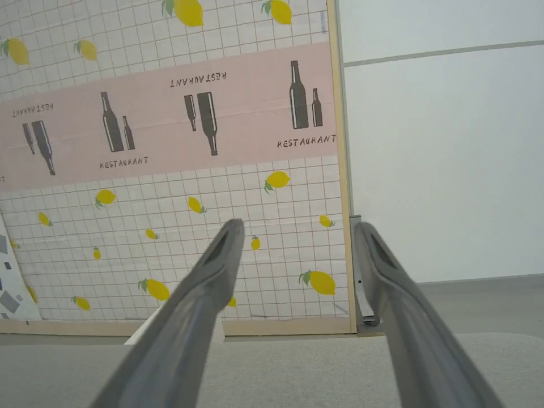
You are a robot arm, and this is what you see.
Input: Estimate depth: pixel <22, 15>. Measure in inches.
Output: 34.3 in
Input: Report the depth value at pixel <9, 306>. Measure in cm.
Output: 119.8 cm
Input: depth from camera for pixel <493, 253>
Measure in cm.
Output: 97.4 cm
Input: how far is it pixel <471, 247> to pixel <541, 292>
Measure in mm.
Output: 339 mm
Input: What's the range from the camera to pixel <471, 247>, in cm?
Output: 98.3 cm
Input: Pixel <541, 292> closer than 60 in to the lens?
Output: yes
